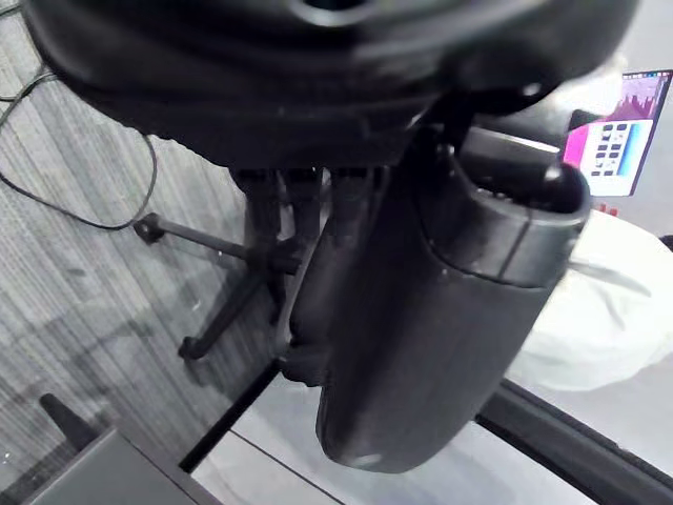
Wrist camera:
depth reading for the spot at pixel (233, 367):
101 cm
sensor-to-spot at pixel (271, 416) distance:
103 cm
the spot at pixel (346, 295) depth estimate:
8 cm
depth at the spot at pixel (362, 149):
6 cm
estimated depth of the spot at pixel (262, 369):
112 cm
the spot at pixel (35, 160) distance from lens:
55 cm
the spot at pixel (41, 113) distance from lens:
54 cm
